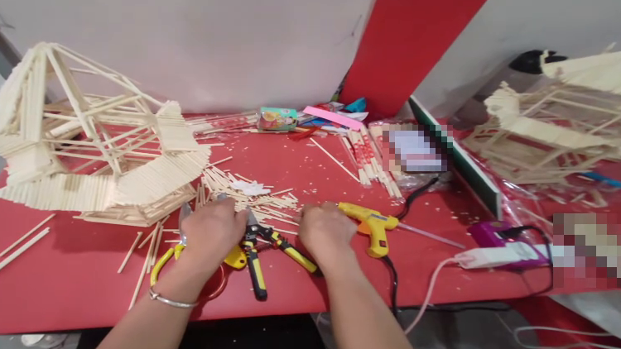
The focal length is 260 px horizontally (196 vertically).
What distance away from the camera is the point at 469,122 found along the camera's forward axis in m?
0.847

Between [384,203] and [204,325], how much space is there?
448 millimetres

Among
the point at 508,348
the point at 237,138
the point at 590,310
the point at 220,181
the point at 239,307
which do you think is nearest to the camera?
the point at 239,307

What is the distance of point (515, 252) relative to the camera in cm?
49.0

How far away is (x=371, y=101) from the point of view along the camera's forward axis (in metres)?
0.728

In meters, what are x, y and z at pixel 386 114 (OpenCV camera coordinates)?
(0.169, -0.190, 0.752)

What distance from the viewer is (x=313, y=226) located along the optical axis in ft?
1.239

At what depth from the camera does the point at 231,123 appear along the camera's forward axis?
0.637 m

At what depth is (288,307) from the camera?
349 millimetres

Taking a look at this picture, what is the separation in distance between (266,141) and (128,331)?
54.1cm

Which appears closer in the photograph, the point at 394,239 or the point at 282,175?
the point at 394,239

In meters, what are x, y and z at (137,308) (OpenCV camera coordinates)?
(-0.185, 0.195, 0.226)

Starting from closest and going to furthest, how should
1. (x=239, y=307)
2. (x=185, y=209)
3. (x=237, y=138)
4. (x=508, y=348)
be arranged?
(x=239, y=307) < (x=185, y=209) < (x=237, y=138) < (x=508, y=348)

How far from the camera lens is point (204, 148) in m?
0.335

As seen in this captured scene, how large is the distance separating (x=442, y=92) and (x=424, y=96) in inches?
1.46

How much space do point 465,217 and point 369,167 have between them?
20.7cm

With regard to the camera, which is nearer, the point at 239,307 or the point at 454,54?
the point at 239,307

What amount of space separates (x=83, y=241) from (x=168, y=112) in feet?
1.001

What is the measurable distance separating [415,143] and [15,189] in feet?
2.190

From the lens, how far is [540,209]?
642mm

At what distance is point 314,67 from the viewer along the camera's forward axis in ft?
2.120

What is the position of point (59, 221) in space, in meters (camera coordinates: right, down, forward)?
(-0.416, 0.099, 0.333)
